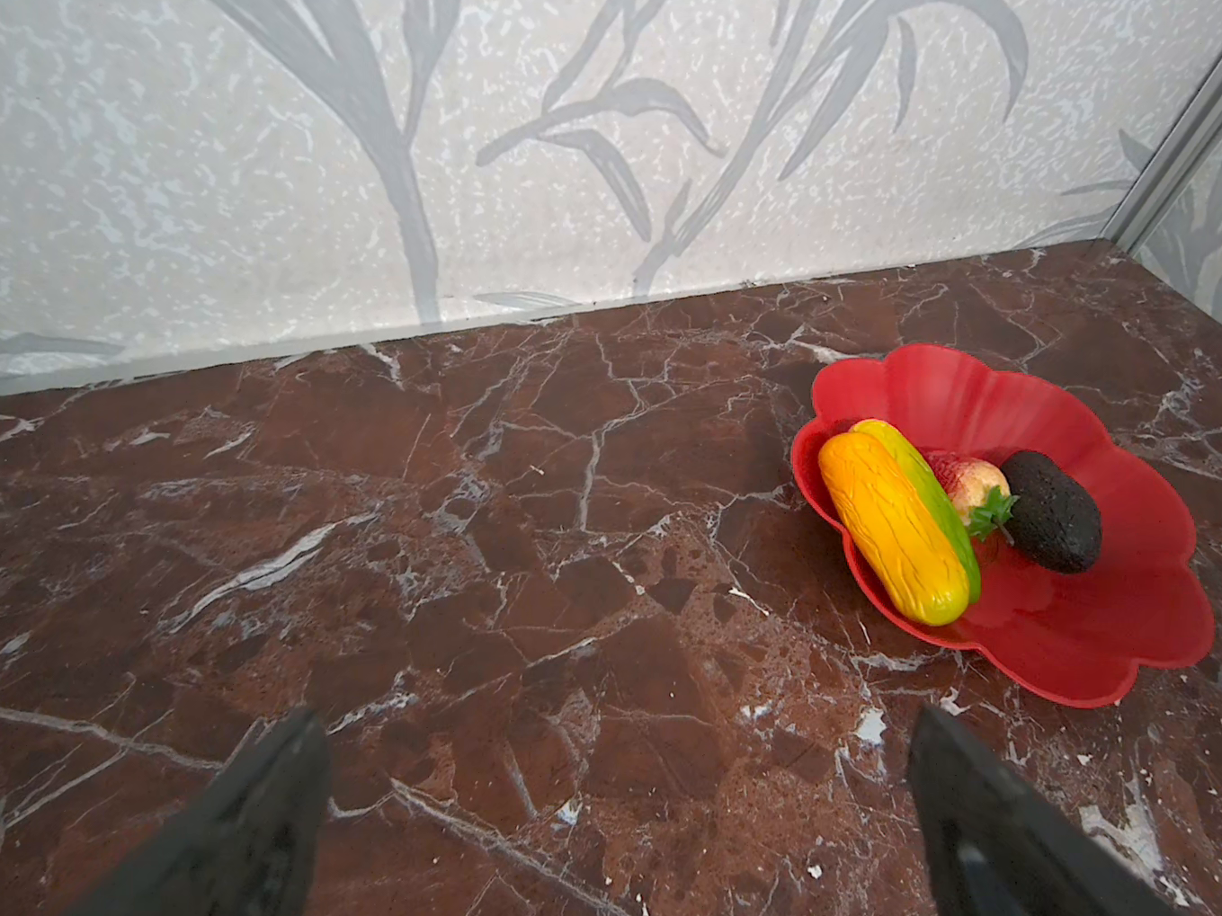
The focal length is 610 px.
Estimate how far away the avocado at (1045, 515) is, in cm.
38.8
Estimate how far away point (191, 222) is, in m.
0.450
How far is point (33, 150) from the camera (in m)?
0.393
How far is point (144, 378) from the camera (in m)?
0.473
